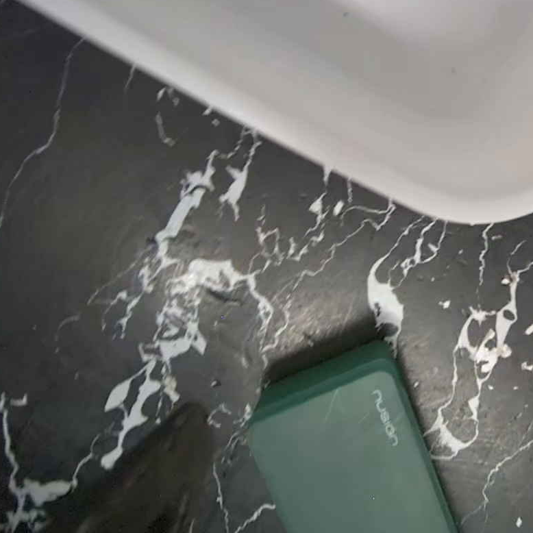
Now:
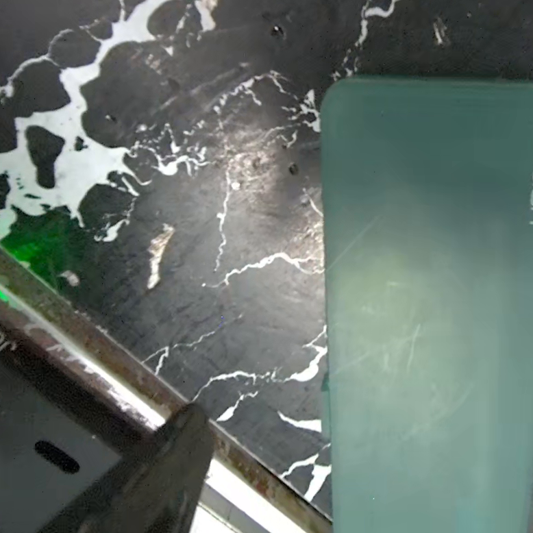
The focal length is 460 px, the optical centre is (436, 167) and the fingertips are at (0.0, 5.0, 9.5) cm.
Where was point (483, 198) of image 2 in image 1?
[358, 446]
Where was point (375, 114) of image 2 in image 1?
[277, 429]
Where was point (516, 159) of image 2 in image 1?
[368, 416]
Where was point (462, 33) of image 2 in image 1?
[323, 334]
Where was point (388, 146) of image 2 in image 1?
[292, 442]
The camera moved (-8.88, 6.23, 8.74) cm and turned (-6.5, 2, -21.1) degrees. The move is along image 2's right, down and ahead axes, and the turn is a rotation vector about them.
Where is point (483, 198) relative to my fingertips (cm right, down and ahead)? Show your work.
In image 1: (358, 446)
Lens distortion: small
Without the rotation = (358, 446) rotated by (6.5, -2, 21.1) degrees = (264, 336)
Parallax in x = 264 − 483 = -219 px
Pixels from centre = 264 − 436 = -172 px
Depth = (focal length × move right − pixels from centre × move ahead) ÷ parallax = (460 × (-8.88) − (-172) × 8.74) ÷ (-219) = (-4084.8 − (-1503.28)) ÷ (-219) = -2581.52 ÷ (-219) = 11.8 cm
Right of the camera = (x − centre x) × depth ÷ focal length = (483 − 436) × 11.8 ÷ 460 = 1.2 cm
Down from the camera = (y − centre y) × depth ÷ focal length = (198 − 167) × 11.8 ÷ 460 = 0.8 cm
Offset = (right, down, depth) − fingertips = (1.2, 0.8, 11.8) − (0.0, 5.0, 9.5) = (1.2, -4.2, 2.3) cm
Between the fingers? no
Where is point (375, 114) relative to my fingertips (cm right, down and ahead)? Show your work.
In image 1: (277, 429)
Lens distortion: small, but non-square pixels can throw off triangulation
Estimated depth ≈ 11.4 cm
Right of the camera = (x − centre x) × depth ÷ focal length = (375 − 436) × 11.4 ÷ 460 = -1.5 cm
Down from the camera = (y − centre y) × depth ÷ focal length = (114 − 167) × 11.4 ÷ 460 = -1.3 cm
Offset = (right, down, depth) − fingertips = (-1.5, -1.3, 11.4) − (0.0, 5.0, 9.5) = (-1.5, -6.3, 1.9) cm
Between the fingers? no
